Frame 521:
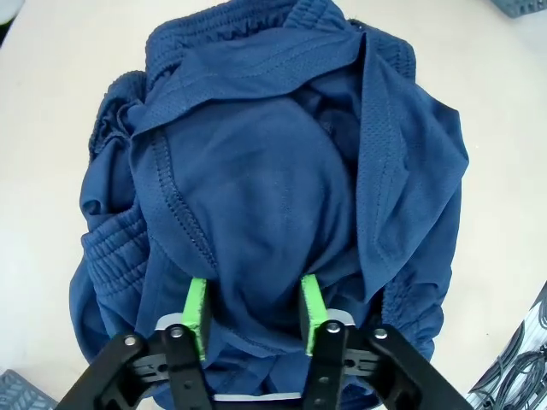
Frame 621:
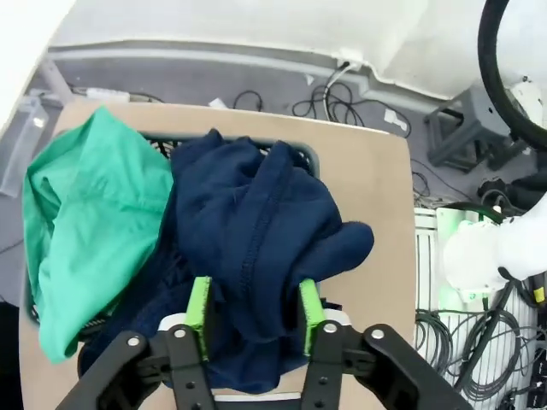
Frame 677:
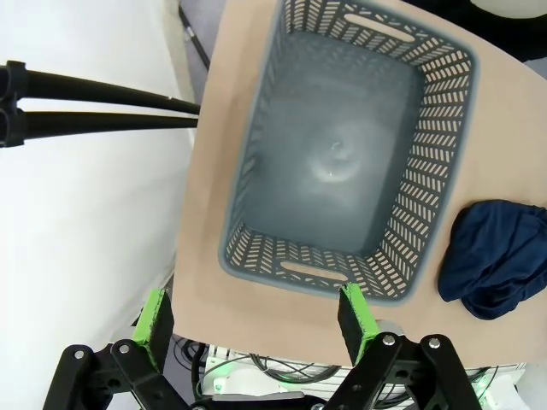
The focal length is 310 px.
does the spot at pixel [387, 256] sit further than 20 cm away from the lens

Yes.

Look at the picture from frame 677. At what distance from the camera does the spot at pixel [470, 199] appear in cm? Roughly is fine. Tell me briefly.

Looks like 42 cm.

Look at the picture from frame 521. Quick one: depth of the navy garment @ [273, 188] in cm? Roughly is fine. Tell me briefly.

The depth is 12 cm.

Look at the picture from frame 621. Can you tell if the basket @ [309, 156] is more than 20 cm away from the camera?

Yes.

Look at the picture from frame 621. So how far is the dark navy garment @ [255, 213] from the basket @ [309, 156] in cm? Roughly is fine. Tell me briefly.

Estimated: 16 cm.

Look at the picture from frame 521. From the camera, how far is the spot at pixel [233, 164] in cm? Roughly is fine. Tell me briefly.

Roughly 12 cm.

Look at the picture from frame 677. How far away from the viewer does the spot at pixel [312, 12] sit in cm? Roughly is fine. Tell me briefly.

30 cm.

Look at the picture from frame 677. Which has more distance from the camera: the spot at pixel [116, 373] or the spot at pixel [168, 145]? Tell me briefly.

The spot at pixel [168, 145] sits farther back.

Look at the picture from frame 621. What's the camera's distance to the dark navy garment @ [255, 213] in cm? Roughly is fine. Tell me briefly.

Somewhere near 17 cm.

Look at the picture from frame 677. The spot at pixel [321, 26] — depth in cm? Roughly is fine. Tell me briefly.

About 33 cm.

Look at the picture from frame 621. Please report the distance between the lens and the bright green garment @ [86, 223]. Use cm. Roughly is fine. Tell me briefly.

It's 24 cm away.

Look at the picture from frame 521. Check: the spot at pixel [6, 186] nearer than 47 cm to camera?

Yes.

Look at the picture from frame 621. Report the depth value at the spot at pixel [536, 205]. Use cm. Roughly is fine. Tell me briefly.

It's 38 cm away.

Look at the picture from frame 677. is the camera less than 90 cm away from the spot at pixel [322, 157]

Yes.

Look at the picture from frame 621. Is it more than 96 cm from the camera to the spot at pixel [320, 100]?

Yes.

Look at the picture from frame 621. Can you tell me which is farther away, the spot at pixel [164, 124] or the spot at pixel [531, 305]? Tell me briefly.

I think the spot at pixel [531, 305].

